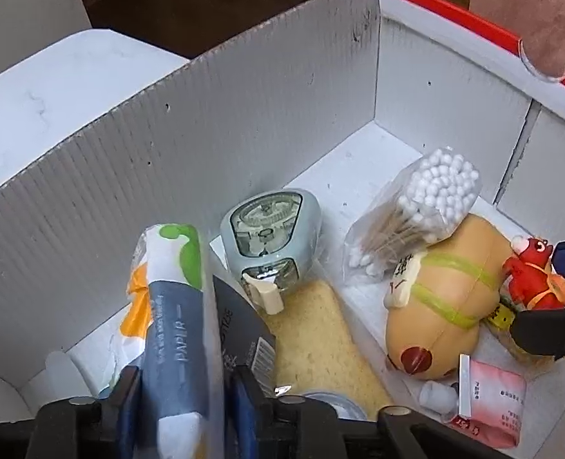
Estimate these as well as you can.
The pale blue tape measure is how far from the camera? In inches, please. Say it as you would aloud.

Nine inches

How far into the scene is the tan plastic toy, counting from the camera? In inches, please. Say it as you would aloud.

Seven inches

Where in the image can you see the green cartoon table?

No green cartoon table in view

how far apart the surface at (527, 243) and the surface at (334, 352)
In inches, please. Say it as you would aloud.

Four inches

